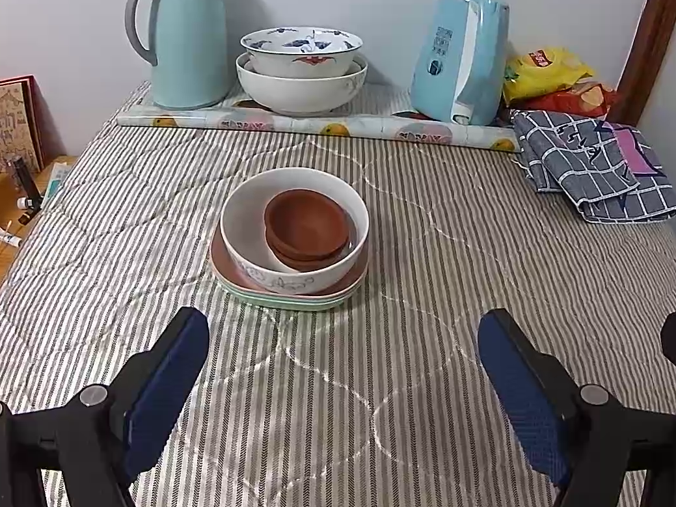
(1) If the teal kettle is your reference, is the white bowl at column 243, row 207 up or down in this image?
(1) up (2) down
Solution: (2)
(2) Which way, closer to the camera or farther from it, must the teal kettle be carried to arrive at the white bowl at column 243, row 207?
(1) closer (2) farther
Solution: (1)
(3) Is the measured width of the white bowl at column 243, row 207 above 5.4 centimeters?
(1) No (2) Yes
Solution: (2)
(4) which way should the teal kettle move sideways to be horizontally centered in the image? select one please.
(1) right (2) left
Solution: (1)
